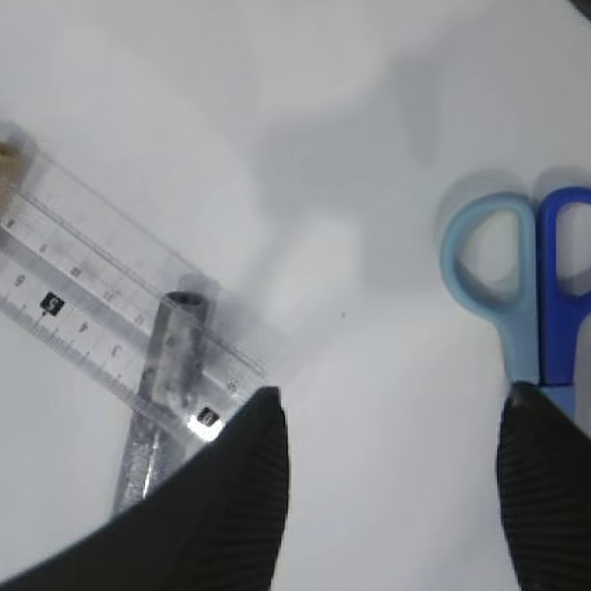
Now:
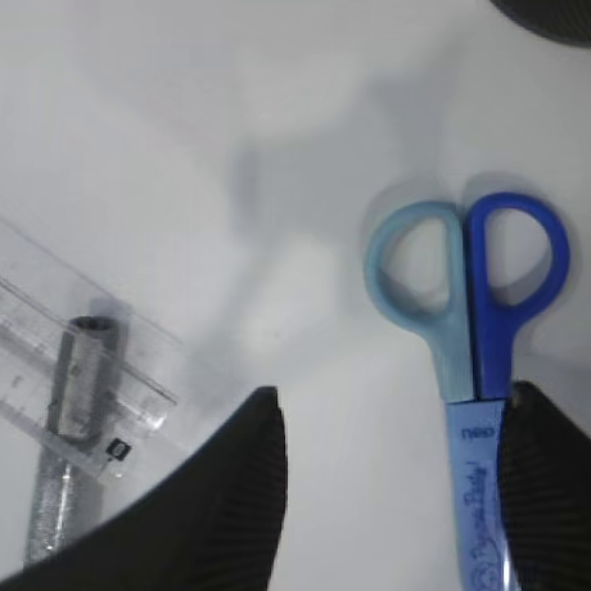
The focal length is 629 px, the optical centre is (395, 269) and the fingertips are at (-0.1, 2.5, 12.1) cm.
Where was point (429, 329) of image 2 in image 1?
[499, 316]
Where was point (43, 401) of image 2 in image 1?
[138, 370]
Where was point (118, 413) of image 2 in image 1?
[208, 382]
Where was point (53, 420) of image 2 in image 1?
[147, 388]
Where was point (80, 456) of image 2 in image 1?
[171, 422]
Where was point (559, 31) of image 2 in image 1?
out of view
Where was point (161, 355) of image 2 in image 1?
[247, 328]
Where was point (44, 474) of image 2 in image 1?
[135, 439]
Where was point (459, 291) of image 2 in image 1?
[529, 280]
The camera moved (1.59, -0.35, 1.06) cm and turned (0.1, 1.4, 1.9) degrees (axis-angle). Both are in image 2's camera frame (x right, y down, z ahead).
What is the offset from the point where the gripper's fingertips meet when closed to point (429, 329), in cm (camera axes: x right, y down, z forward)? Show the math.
Same point in image 1: (499, 316)
Lens distortion: small
With the camera's turn undone = (499, 316) rotated by (-0.1, -1.4, -1.9) degrees = (485, 314)
Disparity in x = 485 - 429 = 56 px
Pixels from centre = 485 - 395 = 90 px
Depth = (focal length * move right - pixels from centre * move ahead) / disparity = (629 * 1.59 - 90 * 1.06) / 56 = (1000.11 - 95.4) / 56 = 904.71 / 56 = 16.2 cm
Right of the camera = (x - centre x) * depth / focal length = (429 - 395) * 16.2 / 629 = 0.9 cm
Down from the camera = (y - centre y) * depth / focal length = (329 - 269) * 16.2 / 629 = 1.5 cm
From the fingertips = (right, down, depth) - fingertips = (0.9, 1.5, 16.2) - (-0.1, 2.5, 12.1) = (1.0, -1.0, 4.1) cm
Would the fingertips close on that exact spot? no
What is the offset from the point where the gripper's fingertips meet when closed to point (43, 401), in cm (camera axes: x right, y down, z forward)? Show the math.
Same point in image 1: (138, 370)
Lens distortion: small
With the camera's turn undone = (138, 370) rotated by (-0.1, -1.4, -1.9) degrees = (123, 381)
Disparity in x = 123 - 43 = 80 px
Pixels from centre = 123 - 395 = -272 px
Depth = (focal length * move right - pixels from centre * move ahead) / disparity = (629 * 1.59 - (-272) * 1.06) / 80 = (1000.11 - (-288.32)) / 80 = 1288.43 / 80 = 16.1 cm
Right of the camera = (x - centre x) * depth / focal length = (43 - 395) * 16.1 / 629 = -9.0 cm
Down from the camera = (y - centre y) * depth / focal length = (401 - 269) * 16.1 / 629 = 3.4 cm
From the fingertips = (right, down, depth) - fingertips = (-9.0, 3.4, 16.1) - (-0.1, 2.5, 12.1) = (-8.9, 0.9, 4.0) cm
Would the fingertips close on that exact spot? no
